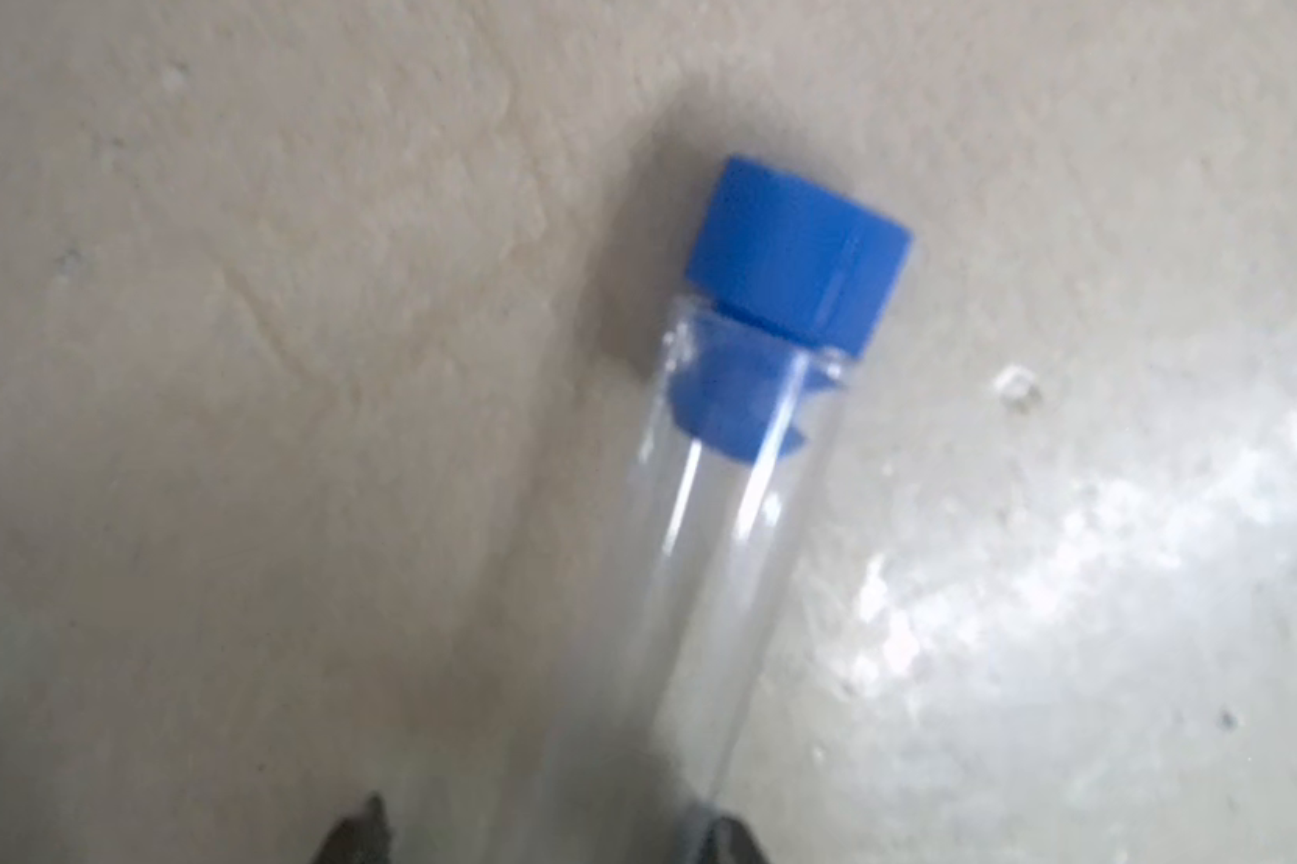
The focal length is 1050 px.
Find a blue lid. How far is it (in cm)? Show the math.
Position in the image: (794, 259)
Edges: (705, 221), (887, 298)
Size in the image = √((887 - 705)² + (298 - 221)²) = 198 px
Actual size ≈ 1.6 cm
Depth = focal length · actual size / size in the image = 1050 · 1.6 / 198 = 8.5 cm
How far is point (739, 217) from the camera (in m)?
0.084
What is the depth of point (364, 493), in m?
0.093
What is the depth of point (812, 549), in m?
0.094
